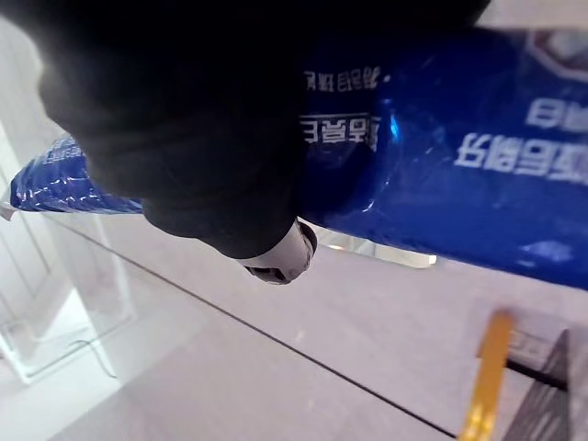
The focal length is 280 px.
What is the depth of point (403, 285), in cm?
27.8
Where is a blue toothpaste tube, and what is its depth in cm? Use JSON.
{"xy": [446, 141], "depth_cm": 5.8}
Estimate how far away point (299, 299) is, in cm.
35.9
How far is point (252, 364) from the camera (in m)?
0.44
